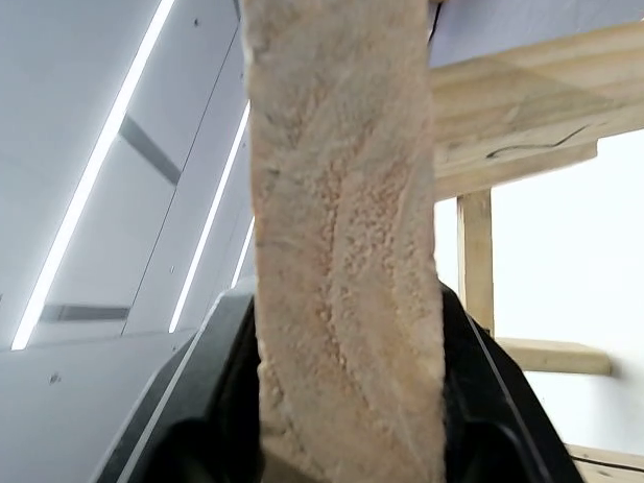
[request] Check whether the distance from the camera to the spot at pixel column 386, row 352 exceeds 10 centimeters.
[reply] No
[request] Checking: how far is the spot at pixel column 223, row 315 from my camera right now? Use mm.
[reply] 69
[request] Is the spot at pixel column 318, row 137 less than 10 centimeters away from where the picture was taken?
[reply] Yes
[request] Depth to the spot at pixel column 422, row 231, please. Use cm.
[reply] 5.9
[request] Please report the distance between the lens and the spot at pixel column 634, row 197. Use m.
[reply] 0.261
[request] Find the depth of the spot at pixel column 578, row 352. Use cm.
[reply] 26.6
